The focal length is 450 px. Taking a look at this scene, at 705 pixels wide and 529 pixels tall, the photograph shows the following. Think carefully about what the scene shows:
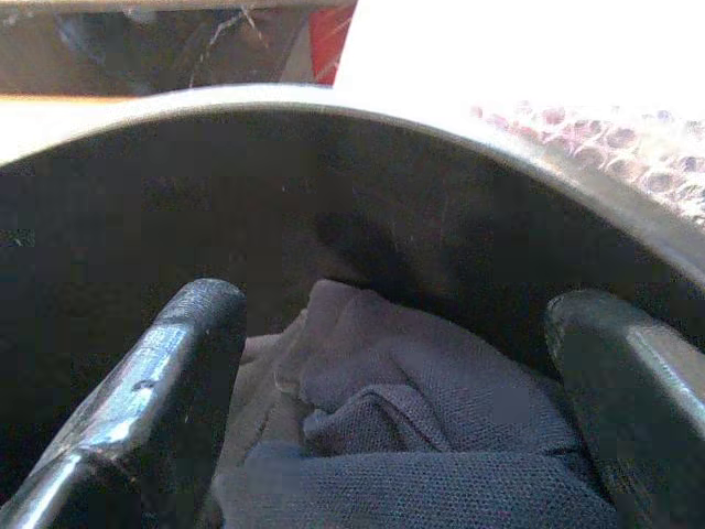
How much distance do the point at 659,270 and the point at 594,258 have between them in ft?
0.05

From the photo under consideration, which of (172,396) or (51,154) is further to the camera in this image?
(51,154)

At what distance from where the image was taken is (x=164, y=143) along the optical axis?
14.7 cm

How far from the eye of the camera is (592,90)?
0.387 feet

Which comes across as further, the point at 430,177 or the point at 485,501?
the point at 430,177

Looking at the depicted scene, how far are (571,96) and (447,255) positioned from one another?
0.191 feet

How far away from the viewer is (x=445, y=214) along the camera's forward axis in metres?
0.13

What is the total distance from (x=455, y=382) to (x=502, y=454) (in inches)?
1.03

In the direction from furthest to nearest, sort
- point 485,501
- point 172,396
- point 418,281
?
point 418,281, point 485,501, point 172,396

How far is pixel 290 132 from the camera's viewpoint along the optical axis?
5.44 inches

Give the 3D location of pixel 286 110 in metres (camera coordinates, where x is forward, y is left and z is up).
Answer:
(0.131, 0.020, 0.045)

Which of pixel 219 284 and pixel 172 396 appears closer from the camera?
pixel 172 396

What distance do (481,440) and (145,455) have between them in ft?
0.24

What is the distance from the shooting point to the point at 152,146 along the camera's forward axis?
148 mm

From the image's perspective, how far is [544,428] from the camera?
0.09 metres

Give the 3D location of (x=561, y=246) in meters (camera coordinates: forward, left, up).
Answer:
(0.109, -0.050, 0.004)

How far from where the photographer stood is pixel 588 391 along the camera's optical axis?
86 millimetres

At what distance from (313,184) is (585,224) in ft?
0.29

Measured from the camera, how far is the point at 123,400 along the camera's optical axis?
6.0 centimetres

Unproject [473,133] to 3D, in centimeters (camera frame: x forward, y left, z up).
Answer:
(10.7, -2.8, 3.1)

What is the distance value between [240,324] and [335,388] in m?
0.06

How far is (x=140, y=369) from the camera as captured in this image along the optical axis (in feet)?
0.21

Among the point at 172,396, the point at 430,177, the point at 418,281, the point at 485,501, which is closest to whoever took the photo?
the point at 172,396
